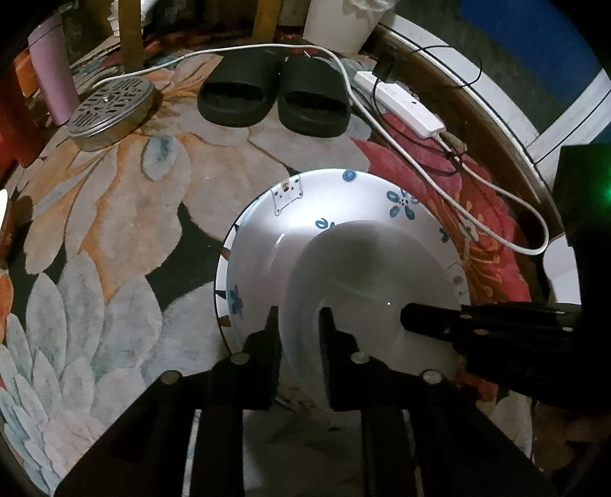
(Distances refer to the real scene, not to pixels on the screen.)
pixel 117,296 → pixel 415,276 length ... 225 mm.
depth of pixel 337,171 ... 177 mm.
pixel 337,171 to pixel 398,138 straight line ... 213 mm.
